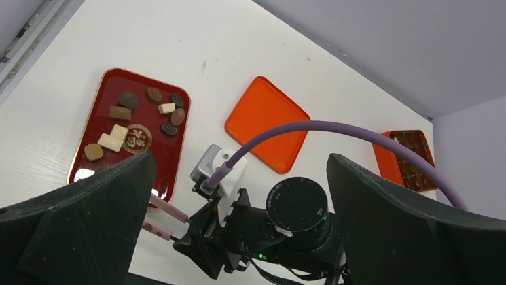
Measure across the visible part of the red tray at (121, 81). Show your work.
True size ≈ 16.6 cm
Opposite edges: (86, 124), (181, 143)
Apparent size = √((181 - 86)² + (143 - 124)²) = 97 px
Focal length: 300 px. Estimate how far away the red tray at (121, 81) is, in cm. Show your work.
Distance from the camera = focal length · true size / apparent size = 300 · 16.6 / 97 = 51.3 cm
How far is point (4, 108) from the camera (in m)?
0.457
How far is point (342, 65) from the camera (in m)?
0.908
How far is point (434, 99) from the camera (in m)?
1.006
